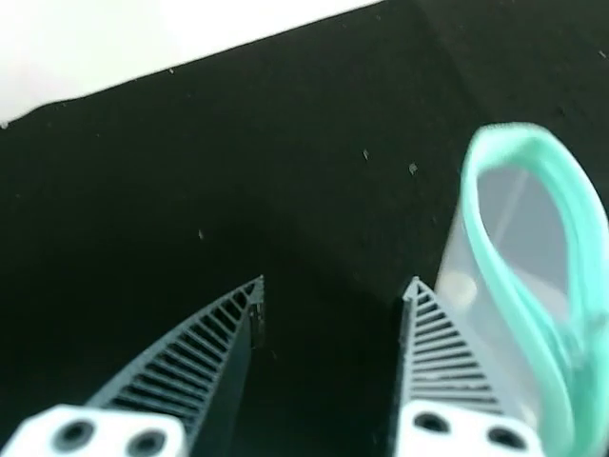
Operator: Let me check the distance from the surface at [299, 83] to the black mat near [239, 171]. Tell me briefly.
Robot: I'd say 0.106 m.
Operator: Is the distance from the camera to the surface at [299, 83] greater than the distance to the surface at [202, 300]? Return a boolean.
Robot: True
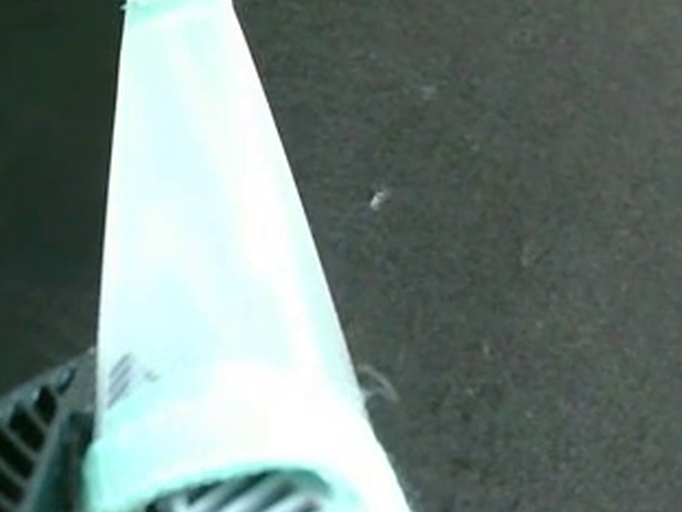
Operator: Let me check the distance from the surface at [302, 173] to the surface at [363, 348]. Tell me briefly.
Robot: I'd say 0.058 m.
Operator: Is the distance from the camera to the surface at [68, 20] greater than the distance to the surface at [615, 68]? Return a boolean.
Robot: False
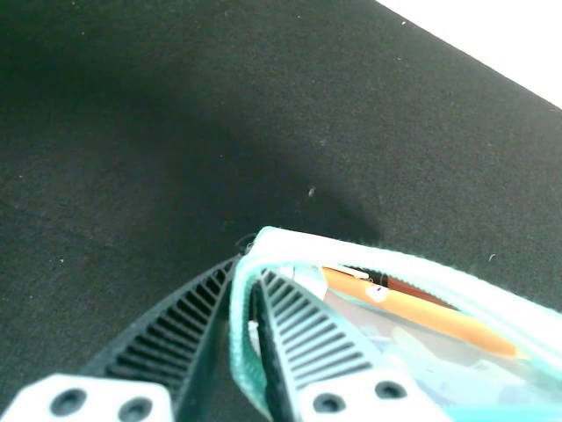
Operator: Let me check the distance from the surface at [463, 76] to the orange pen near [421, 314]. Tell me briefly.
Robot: I'd say 0.187 m.
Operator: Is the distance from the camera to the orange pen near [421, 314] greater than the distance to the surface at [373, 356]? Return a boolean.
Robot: True
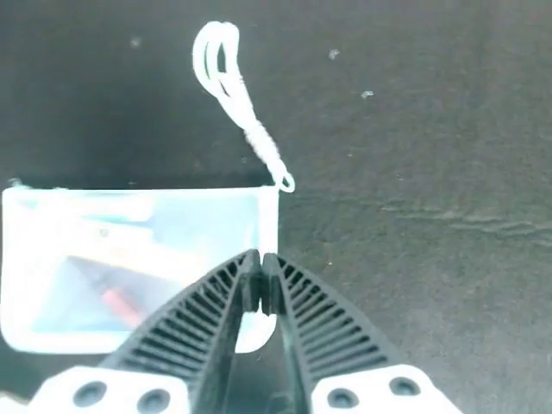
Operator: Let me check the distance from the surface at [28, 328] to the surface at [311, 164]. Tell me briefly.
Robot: I'd say 0.274 m.
